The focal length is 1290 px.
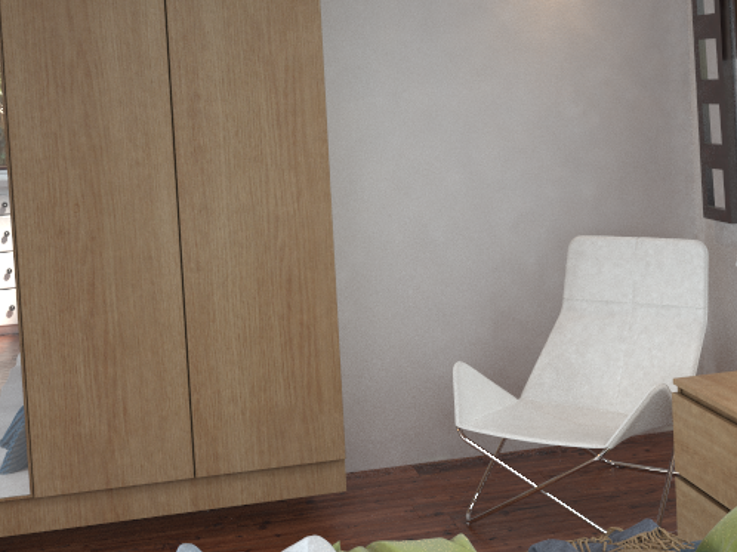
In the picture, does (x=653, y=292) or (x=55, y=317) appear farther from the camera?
(x=653, y=292)

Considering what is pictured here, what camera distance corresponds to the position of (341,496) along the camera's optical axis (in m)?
4.31

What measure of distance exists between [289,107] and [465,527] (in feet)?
4.44

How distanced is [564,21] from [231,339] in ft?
5.46

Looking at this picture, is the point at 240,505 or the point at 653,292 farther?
the point at 240,505

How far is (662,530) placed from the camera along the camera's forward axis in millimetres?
2708

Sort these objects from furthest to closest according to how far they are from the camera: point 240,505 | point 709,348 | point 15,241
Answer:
point 709,348 > point 240,505 > point 15,241

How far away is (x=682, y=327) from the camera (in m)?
3.95

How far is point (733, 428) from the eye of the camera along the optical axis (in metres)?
3.07

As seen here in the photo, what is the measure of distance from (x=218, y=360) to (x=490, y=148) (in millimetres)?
1285

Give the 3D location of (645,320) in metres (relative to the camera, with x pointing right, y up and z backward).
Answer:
(0.88, -0.14, -4.05)

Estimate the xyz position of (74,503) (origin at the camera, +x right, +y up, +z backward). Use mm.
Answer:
(-826, -638, -3841)

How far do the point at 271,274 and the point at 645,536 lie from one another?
1493 millimetres

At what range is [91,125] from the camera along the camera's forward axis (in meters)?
3.66

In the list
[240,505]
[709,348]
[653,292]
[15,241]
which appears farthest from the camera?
[709,348]

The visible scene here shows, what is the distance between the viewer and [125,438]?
3806 mm

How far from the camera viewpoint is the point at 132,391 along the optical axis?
12.4 ft

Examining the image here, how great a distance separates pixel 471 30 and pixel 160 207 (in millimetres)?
1339

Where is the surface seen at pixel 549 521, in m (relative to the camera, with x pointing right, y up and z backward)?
(0.55, -0.73, -3.93)

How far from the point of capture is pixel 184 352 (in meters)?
3.80

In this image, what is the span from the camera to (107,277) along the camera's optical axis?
3.73 metres

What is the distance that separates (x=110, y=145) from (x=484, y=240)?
1.44m

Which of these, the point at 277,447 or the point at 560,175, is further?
the point at 560,175
